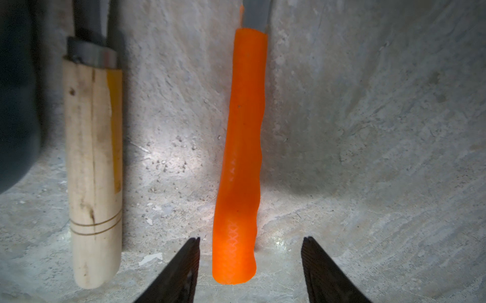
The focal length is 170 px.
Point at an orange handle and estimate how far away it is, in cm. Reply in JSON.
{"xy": [238, 194], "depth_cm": 8.9}
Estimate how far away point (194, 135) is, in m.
0.10
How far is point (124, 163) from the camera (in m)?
0.10
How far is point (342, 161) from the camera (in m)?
0.11
